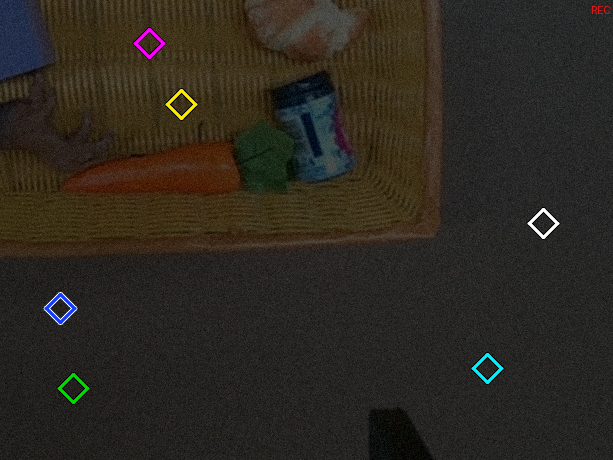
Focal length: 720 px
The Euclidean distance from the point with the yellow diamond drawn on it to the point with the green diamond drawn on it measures 25.8 centimeters.
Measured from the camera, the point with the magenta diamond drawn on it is 54.1 centimeters away.
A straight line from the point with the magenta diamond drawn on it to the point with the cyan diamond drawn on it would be 39.0 centimeters long.
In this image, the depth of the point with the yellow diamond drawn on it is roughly 55.5 centimeters.
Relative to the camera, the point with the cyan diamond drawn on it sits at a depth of 64.4 centimeters.
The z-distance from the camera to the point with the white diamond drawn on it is 62.0 centimeters.
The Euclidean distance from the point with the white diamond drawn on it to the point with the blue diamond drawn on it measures 40.4 centimeters.
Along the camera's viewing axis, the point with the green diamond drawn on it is 60.3 centimeters out.
